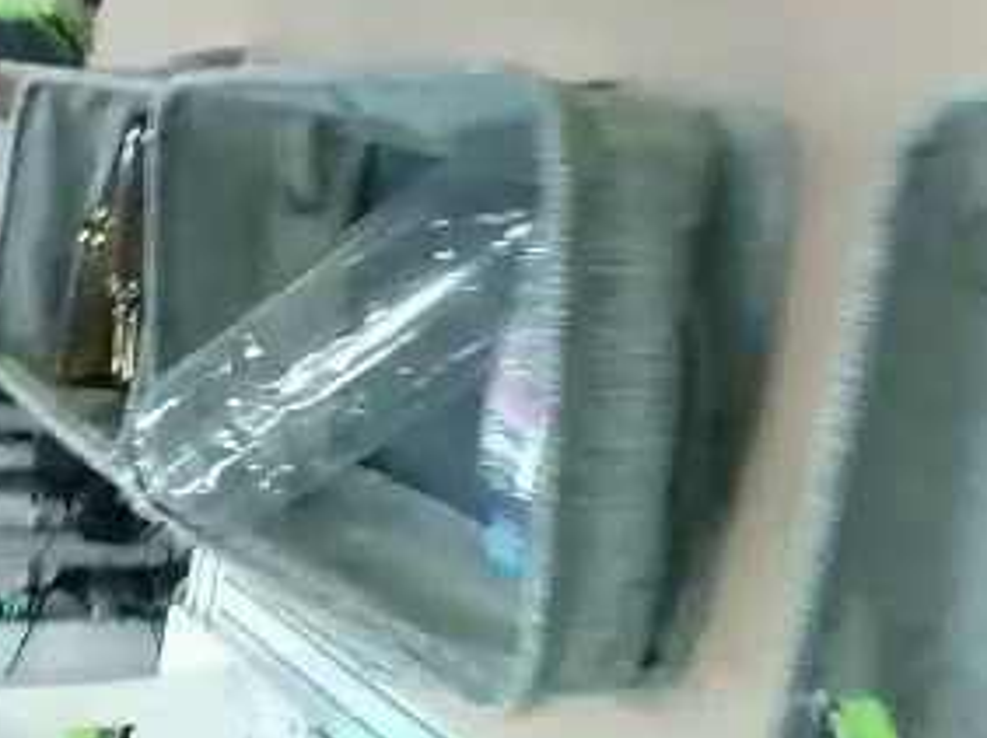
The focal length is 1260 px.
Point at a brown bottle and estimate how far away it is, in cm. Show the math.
Location: (103, 316)
Opposite edges: (95, 385), (112, 162)
Size in pixels = √((112 − 95)² + (385 − 162)²) = 224 px
Physical size ≈ 14.9 cm
Distance = focal length × physical size / size in pixels = 1260 × 14.9 / 224 = 83.8 cm
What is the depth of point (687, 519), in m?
0.436
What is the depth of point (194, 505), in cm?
56.9
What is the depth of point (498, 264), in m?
0.493
